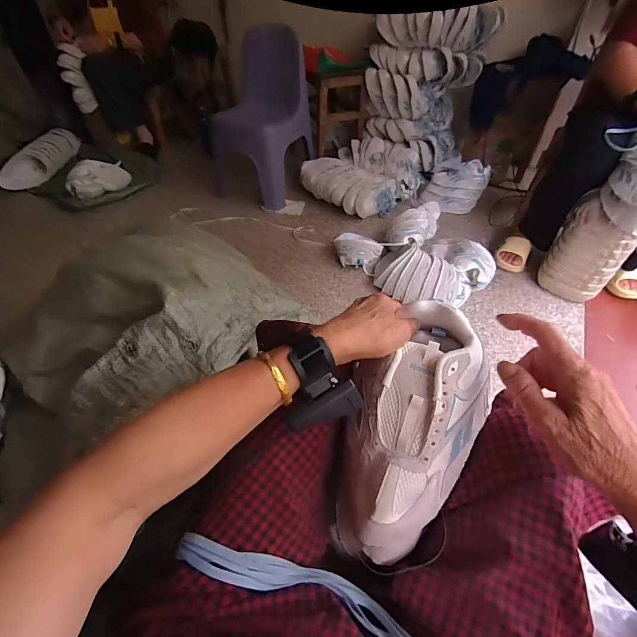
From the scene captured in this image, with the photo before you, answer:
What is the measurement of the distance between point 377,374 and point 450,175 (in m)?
1.30

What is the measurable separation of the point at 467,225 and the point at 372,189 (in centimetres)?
40.8

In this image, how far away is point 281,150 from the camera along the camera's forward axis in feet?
4.64

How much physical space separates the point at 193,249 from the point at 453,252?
80.3 cm

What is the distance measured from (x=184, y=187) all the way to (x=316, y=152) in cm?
63.7

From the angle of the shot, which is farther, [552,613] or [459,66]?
[459,66]

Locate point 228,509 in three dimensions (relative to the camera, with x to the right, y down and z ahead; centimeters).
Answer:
(-8.8, 18.7, 34.1)

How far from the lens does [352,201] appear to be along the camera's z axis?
4.554 ft

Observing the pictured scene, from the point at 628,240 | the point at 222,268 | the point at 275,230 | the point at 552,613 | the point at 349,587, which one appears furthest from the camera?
the point at 275,230

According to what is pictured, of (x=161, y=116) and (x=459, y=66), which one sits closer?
(x=459, y=66)

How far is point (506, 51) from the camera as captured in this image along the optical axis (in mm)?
1410

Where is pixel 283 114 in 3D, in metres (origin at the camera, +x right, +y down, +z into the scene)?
(-0.139, -0.801, 1.369)

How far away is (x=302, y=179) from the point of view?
5.047ft

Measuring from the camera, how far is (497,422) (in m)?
0.37

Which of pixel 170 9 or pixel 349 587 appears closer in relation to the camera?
pixel 349 587

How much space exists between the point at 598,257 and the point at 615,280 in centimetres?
19.3

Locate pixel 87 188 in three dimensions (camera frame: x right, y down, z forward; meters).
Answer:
(-1.016, -0.573, 1.534)

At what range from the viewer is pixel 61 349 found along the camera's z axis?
65.6 cm

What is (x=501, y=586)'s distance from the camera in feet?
0.95

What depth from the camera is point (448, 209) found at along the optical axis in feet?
4.78

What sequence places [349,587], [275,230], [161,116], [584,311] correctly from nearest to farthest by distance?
[349,587]
[584,311]
[275,230]
[161,116]

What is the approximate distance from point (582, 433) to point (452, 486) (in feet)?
0.47

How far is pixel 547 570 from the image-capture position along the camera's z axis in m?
0.29
